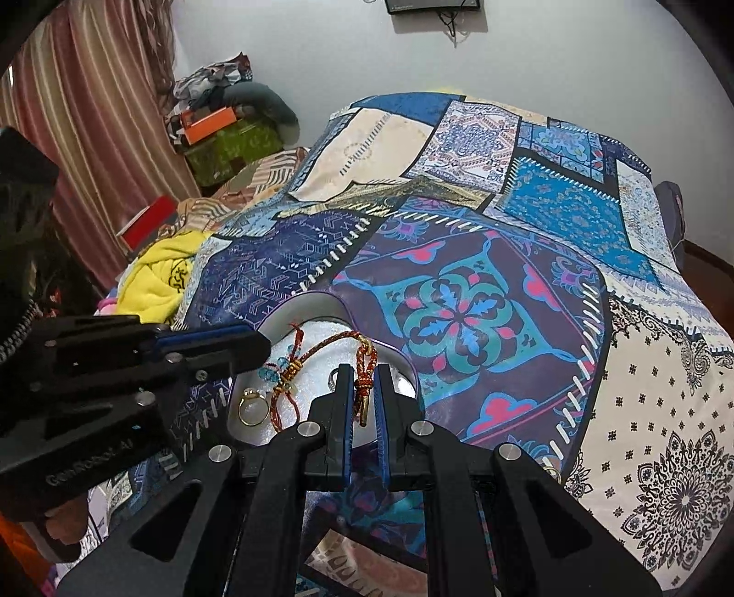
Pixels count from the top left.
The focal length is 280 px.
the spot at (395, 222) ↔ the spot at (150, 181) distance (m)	1.805
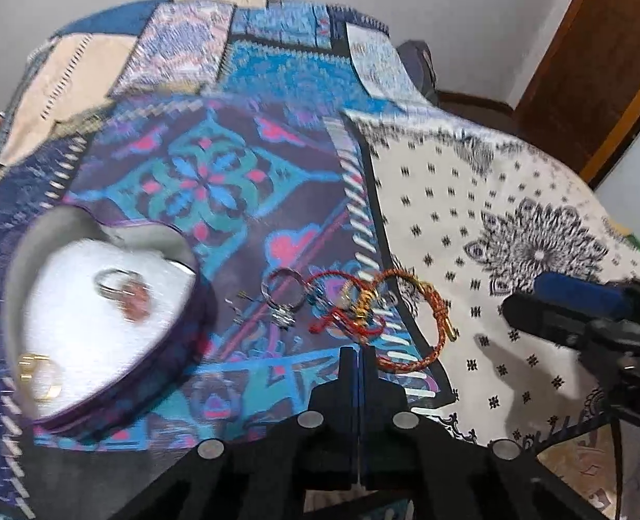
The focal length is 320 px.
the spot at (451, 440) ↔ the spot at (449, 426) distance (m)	0.069
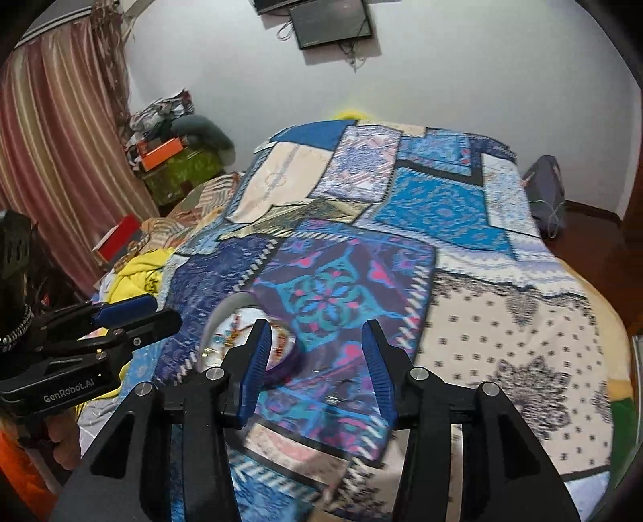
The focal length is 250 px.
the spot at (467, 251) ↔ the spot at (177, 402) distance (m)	0.373
